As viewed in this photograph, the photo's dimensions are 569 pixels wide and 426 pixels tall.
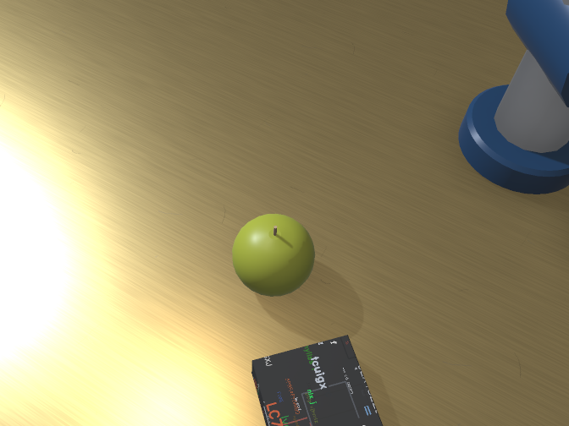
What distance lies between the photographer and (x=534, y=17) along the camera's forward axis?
45.7cm

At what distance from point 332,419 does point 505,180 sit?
0.952ft

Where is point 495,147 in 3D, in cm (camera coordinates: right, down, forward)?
(19.8, -6.2, 53.8)

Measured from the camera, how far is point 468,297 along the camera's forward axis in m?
0.484

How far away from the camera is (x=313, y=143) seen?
576 mm

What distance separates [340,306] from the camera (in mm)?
473

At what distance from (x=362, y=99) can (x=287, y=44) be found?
0.120m

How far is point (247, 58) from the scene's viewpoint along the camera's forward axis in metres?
0.645

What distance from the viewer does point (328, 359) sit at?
416 millimetres

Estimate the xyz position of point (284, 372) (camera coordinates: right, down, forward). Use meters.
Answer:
(0.000, 0.115, 0.408)

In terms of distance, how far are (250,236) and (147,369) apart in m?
0.130

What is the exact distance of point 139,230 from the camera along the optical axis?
0.505 meters

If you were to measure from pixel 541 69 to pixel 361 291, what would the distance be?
0.783 ft

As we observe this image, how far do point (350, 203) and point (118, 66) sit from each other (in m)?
0.306

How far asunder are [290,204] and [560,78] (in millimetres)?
245

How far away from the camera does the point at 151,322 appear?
456 millimetres

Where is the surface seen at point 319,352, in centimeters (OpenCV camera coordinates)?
(2.6, 10.3, 41.9)

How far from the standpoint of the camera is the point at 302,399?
398 mm
